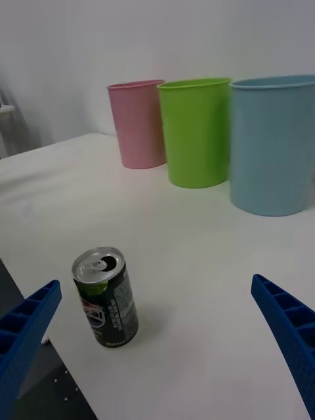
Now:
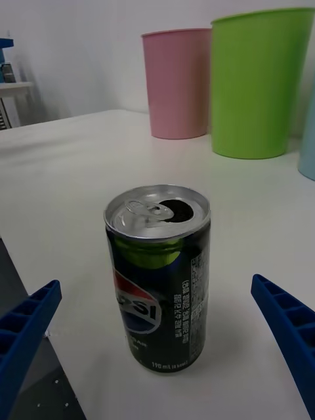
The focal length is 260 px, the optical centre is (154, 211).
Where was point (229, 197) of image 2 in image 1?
[173, 226]
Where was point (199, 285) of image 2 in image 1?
[122, 300]
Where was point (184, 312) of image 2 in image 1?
[115, 314]
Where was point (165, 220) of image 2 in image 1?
[101, 270]
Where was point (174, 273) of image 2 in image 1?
[106, 296]
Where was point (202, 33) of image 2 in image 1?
[154, 86]
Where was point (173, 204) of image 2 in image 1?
[107, 259]
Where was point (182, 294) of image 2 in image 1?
[112, 305]
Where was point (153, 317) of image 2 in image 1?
[101, 318]
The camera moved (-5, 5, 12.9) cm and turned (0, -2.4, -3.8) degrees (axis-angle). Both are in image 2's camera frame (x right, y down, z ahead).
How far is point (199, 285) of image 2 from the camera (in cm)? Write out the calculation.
Same point in image 1: (122, 300)
Lens distortion: small
Corrected for the turn = (122, 300) rotated by (0, 2.4, 3.8) degrees = (127, 298)
Shift in x = 127 - 199 = -72 px
Pixels from centre = 127 - 154 = -27 px
Depth = (focal length * move right - pixels from centre * move ahead) / shift = (260 * (-5) - (-27) * 12.9) / (-72) = (-1300 - (-348.3)) / (-72) = -951.7 / (-72) = 13.2 cm
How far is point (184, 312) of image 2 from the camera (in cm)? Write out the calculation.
Same point in image 1: (115, 314)
Lens distortion: small
Corrected for the turn = (115, 314) rotated by (0, 2.4, 3.8) degrees = (119, 311)
Shift in x = 119 - 184 = -65 px
Pixels from centre = 119 - 154 = -35 px
Depth = (focal length * move right - pixels from centre * move ahead) / shift = (260 * (-5) - (-35) * 12.9) / (-65) = (-1300 - (-451.5)) / (-65) = -848.5 / (-65) = 13.1 cm
